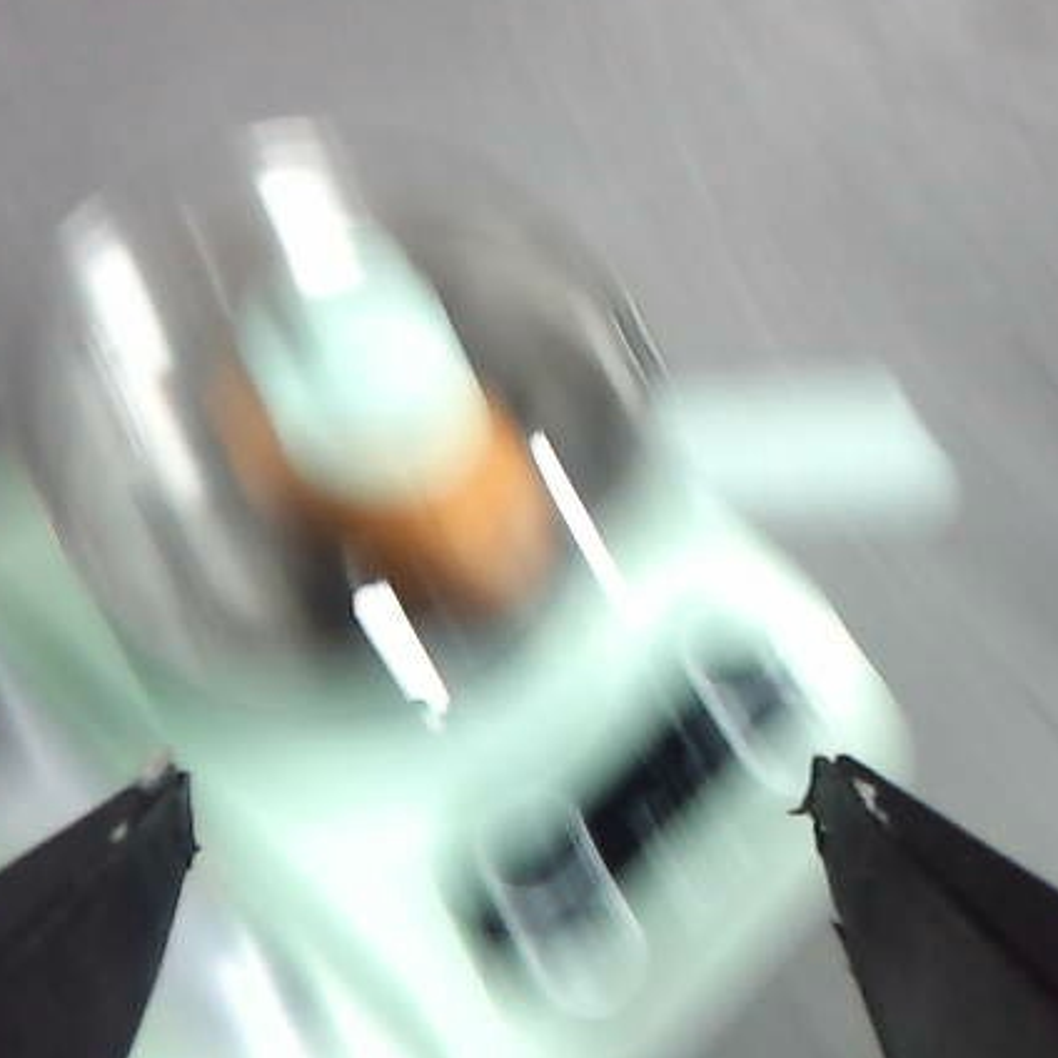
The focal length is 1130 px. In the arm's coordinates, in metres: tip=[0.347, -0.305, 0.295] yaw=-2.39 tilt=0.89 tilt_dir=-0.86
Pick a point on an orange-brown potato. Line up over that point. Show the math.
Orange-brown potato: pixel (437, 505)
Spot straight below the gripper: (474, 1032)
Gap right in the image: about -0.011 m
Gap up in the image: about 0.109 m
Image right, in the arm's axes = (cos(yaw), sin(yaw)) = (cos(-2.39), sin(-2.39)) = (-0.731, -0.683)
Image up, in the arm's axes = (-sin(yaw), cos(yaw)) = (0.683, -0.731)
Move = gap right * image right + gap up * image up = -0.011 * (-0.731, -0.683) + 0.109 * (0.683, -0.731) = (0.082, -0.072) m
New position = tip + move = (0.347, -0.305) + (0.082, -0.072) = (0.429, -0.377) m
Length of the move = sqrt(0.082^2 + (-0.072)^2) = 0.109 m
Lined up to begin with (within 0.02 m)? 0.109 >= 0.02, so no
